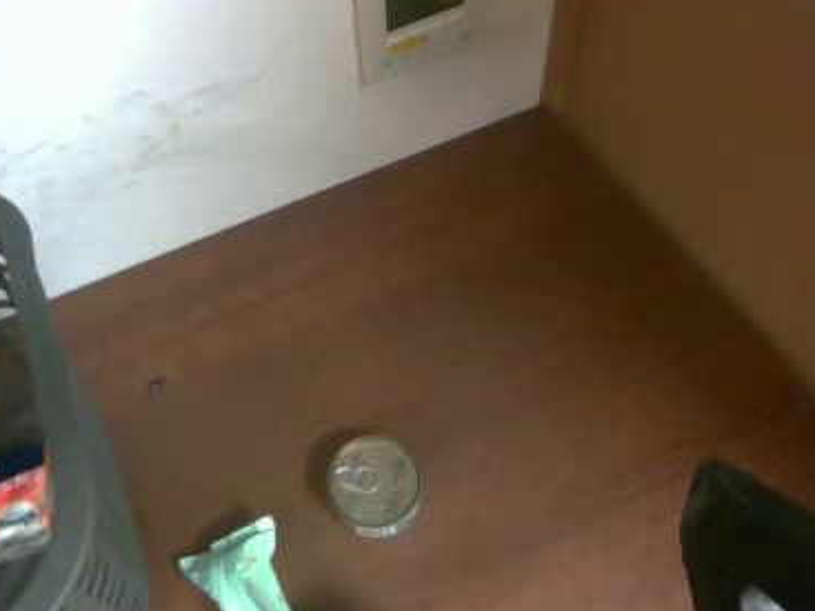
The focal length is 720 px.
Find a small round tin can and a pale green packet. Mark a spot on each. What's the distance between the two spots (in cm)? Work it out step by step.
Small round tin can: at (374, 476), depth ≈ 58.4 cm
Pale green packet: at (229, 569), depth ≈ 53.6 cm
Difference across the image ≈ 12.4 cm
Depth difference = 58.4 − 53.6 = 4.8 cm
Total distance = √(difference across the image² + depth difference²) = √(12.4² + 4.8²) = 13.3 cm
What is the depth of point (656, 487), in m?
0.59
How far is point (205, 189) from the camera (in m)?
0.74
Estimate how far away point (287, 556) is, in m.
0.58
